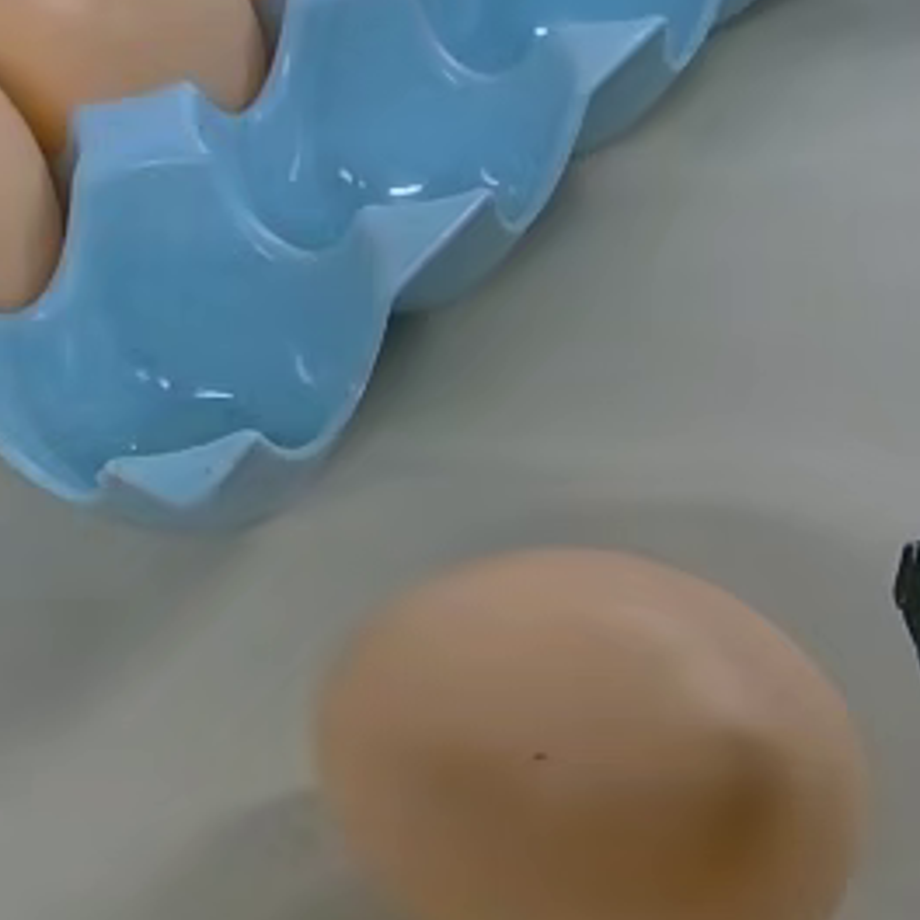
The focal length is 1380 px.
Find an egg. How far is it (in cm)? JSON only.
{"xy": [590, 768], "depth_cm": 11.3}
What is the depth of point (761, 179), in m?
0.22
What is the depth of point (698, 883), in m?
0.11
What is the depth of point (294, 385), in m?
0.17
